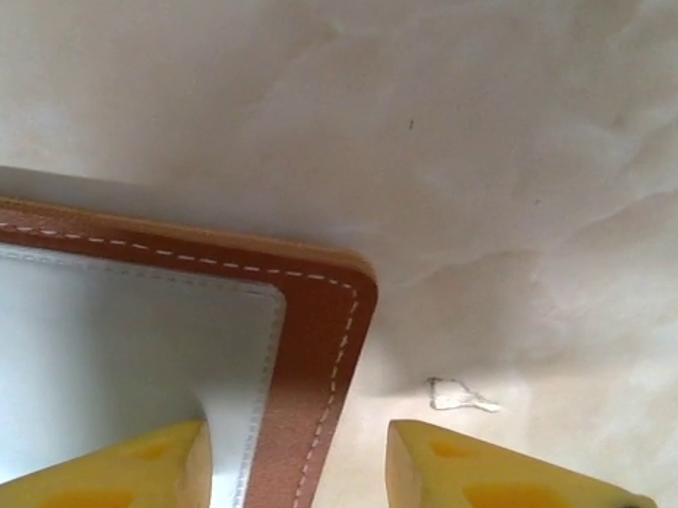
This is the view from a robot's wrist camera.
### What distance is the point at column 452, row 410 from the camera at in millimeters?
Looks like 109 millimetres.

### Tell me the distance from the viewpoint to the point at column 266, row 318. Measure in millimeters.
About 86 millimetres.

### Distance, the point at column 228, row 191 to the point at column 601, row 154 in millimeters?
Around 57 millimetres.

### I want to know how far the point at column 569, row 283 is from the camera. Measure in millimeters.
About 101 millimetres.

